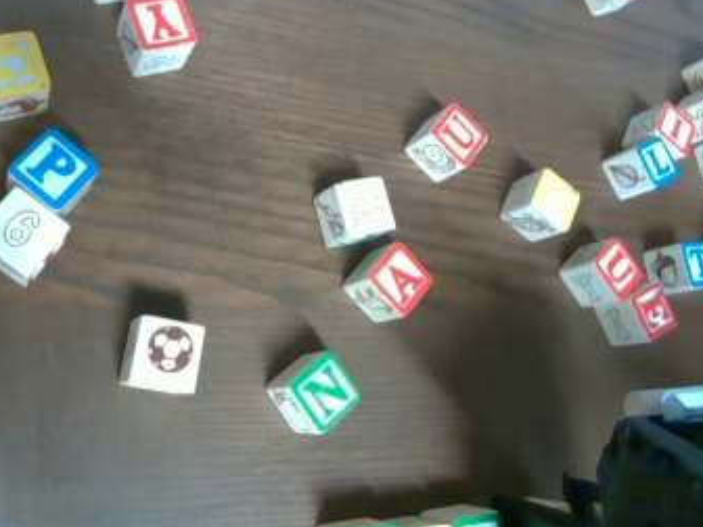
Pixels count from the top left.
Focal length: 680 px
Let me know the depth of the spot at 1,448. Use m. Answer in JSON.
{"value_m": 0.286}
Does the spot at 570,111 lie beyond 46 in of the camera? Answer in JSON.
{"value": false}
